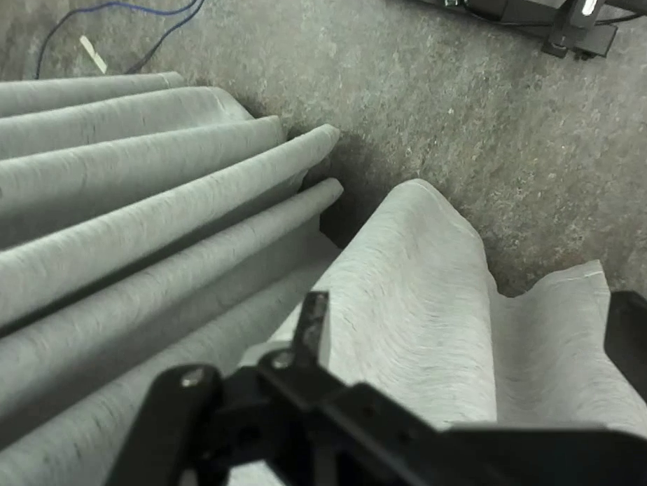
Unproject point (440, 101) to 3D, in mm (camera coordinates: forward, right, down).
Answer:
(1420, 328, -398)

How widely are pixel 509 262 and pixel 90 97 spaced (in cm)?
113.4

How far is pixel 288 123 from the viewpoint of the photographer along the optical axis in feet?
5.213

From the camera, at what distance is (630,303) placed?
0.461ft

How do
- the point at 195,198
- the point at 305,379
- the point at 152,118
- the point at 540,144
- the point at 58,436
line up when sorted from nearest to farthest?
the point at 305,379 → the point at 58,436 → the point at 195,198 → the point at 152,118 → the point at 540,144

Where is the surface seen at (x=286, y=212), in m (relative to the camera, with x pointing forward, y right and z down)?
(1.072, -0.076, -0.064)

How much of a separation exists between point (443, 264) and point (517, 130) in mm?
587

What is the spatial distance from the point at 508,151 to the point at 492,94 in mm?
160

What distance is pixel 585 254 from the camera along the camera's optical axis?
1.387 metres

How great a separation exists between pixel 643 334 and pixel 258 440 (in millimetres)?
103

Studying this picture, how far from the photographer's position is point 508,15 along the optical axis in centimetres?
126.2

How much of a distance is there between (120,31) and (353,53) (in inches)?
31.12

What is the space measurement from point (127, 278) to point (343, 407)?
2.022 feet

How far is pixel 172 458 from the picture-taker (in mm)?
89

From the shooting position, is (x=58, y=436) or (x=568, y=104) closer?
(x=58, y=436)

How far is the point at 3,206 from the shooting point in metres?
0.656

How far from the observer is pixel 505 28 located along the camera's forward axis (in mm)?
1311

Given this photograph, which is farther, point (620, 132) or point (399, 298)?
point (620, 132)

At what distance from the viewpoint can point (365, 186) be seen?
1555 millimetres

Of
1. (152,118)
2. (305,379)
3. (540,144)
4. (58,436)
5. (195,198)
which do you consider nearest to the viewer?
(305,379)

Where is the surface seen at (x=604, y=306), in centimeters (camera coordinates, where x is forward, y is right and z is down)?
(98.0, 55.9, 12.6)

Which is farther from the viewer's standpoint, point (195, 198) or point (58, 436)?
point (195, 198)

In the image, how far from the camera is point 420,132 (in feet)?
4.790
